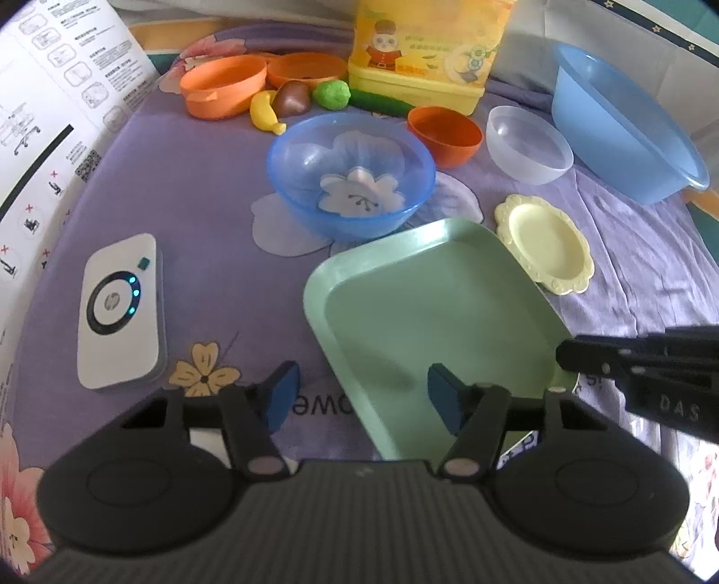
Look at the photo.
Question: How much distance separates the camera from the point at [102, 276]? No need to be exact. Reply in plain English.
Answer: Looks like 17 centimetres.

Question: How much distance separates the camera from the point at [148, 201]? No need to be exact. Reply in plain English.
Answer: Looks like 22 centimetres.

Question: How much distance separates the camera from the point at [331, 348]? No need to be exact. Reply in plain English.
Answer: Looks like 17 centimetres.

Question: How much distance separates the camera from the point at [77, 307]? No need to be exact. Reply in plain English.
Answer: Looks like 17 centimetres.

